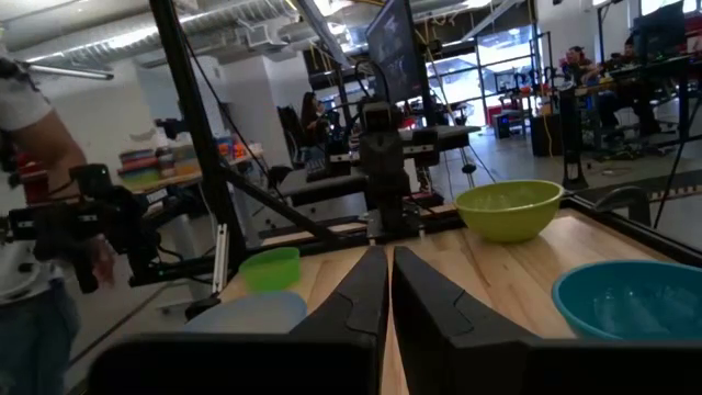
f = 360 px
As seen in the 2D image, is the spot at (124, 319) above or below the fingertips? below
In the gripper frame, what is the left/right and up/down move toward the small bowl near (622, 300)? right by 27.1 cm, then down by 17.3 cm
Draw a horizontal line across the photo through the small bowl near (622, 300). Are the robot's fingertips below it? no
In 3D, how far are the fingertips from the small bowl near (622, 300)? about 38.7 cm
